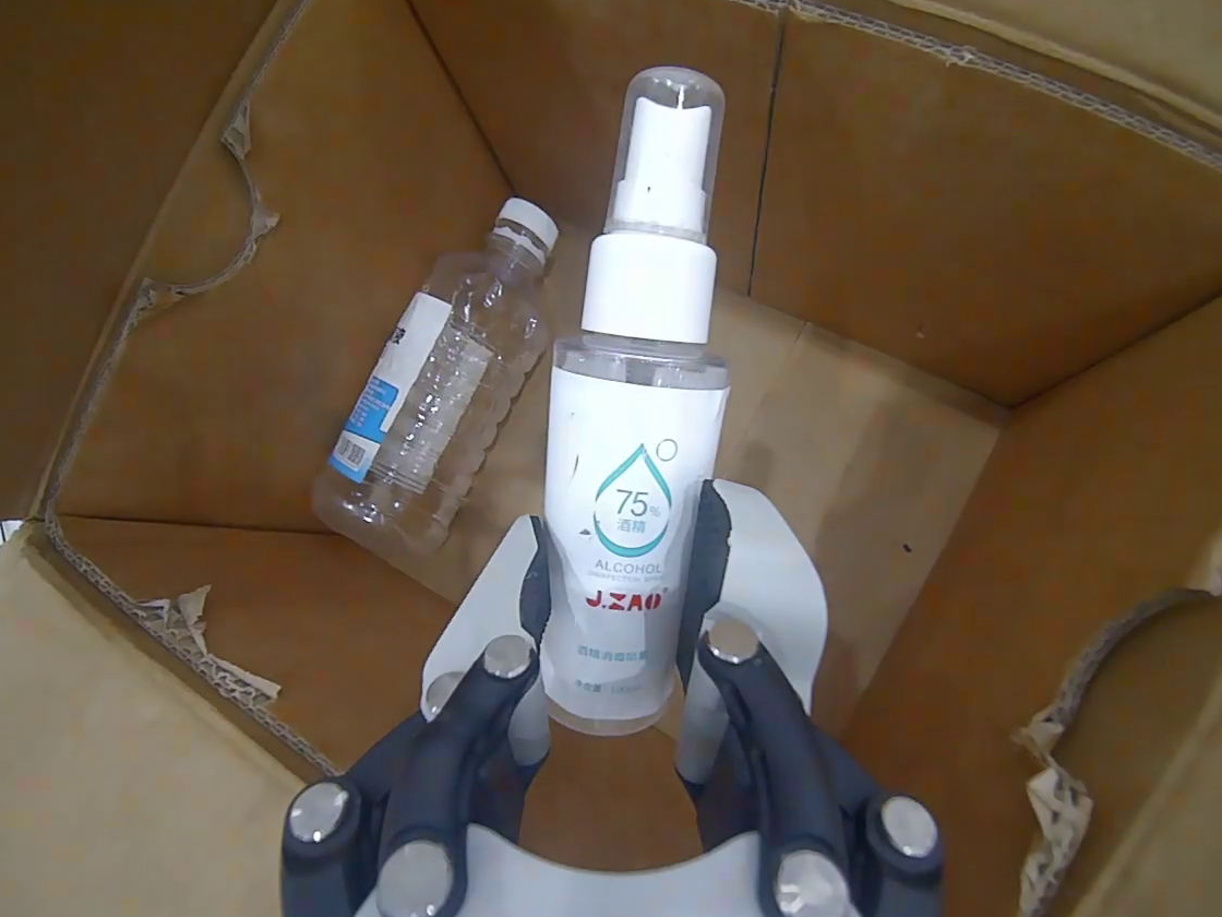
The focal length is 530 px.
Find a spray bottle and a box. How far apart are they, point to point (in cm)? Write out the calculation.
Spray bottle: pixel (637, 405), depth ≈ 10.6 cm
Box: pixel (1025, 330), depth ≈ 19.7 cm
Gap across the image ≈ 16.0 cm
Depth gap = 19.7 - 10.6 = 9.1 cm
Distance = √(gap across the image² + depth gap²) = √(16.0² + 9.1²) = 18.4 cm
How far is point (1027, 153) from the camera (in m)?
0.132
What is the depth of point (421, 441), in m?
0.243
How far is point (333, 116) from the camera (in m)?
0.184
